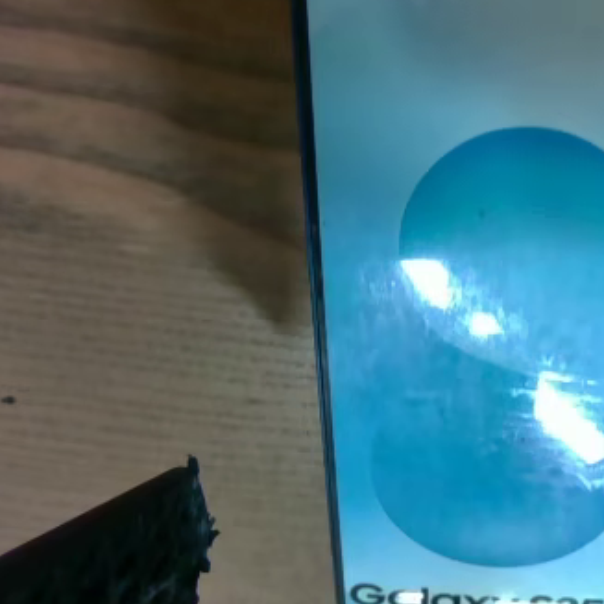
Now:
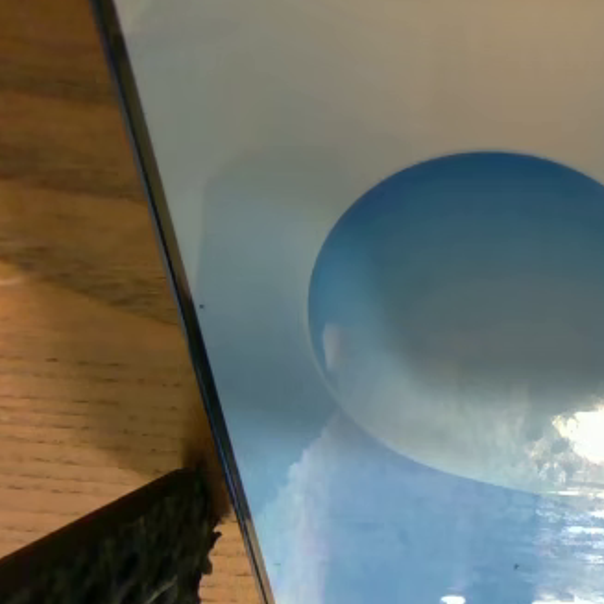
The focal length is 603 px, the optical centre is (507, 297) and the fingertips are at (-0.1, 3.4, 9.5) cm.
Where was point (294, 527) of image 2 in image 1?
[361, 398]
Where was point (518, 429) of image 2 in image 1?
[534, 328]
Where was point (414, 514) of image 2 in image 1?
[452, 392]
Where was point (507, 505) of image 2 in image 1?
[521, 387]
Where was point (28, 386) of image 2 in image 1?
[168, 285]
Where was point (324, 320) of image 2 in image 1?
[412, 239]
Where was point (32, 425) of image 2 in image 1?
[164, 317]
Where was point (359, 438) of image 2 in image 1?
[421, 330]
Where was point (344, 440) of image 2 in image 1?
[410, 331]
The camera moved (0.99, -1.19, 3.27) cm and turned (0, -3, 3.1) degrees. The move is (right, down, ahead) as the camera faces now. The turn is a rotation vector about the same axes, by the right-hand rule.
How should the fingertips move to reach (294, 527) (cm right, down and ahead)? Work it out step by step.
Match in image 1: (361, 398)
Lens distortion: small
With the camera's turn undone = (361, 398) rotated by (0, 3, -3.1) degrees = (400, 404)
Parallax in y = 404 - 527 = -123 px
Pixels from centre = 404 - 297 = 107 px
Depth = (focal length * move down - pixels from centre * move ahead) / parallax = (603 * (-1.19) - 107 * 3.27) / (-123) = (-717.57 - 349.89) / (-123) = -1067.46 / (-123) = 8.7 cm
Right of the camera = (x - centre x) * depth / focal length = (294 - 507) * 8.7 / 603 = -3.1 cm
Down from the camera = (y - centre y) * depth / focal length = (527 - 297) * 8.7 / 603 = 3.3 cm
Offset = (right, down, depth) - fingertips = (-3.1, 3.3, 8.7) - (-0.1, 3.4, 9.5) = (-3.0, -0.1, -0.8) cm
Between the fingers? maybe
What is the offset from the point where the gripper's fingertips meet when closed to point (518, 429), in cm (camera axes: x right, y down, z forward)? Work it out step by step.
Match in image 1: (534, 328)
Lens distortion: small
With the camera's turn undone = (534, 328) rotated by (0, 3, -3.1) degrees = (567, 326)
Parallax in y = 326 - 429 = -103 px
Pixels from centre = 326 - 297 = 29 px
Depth = (focal length * move down - pixels from centre * move ahead) / parallax = (603 * (-1.19) - 29 * 3.27) / (-103) = (-717.57 - 94.83) / (-103) = -812.4 / (-103) = 7.9 cm
Right of the camera = (x - centre x) * depth / focal length = (518 - 507) * 7.9 / 603 = 0.1 cm
Down from the camera = (y - centre y) * depth / focal length = (429 - 297) * 7.9 / 603 = 1.7 cm
Offset = (right, down, depth) - fingertips = (0.1, 1.7, 7.9) - (-0.1, 3.4, 9.5) = (0.2, -1.7, -1.6) cm
Between the fingers? no
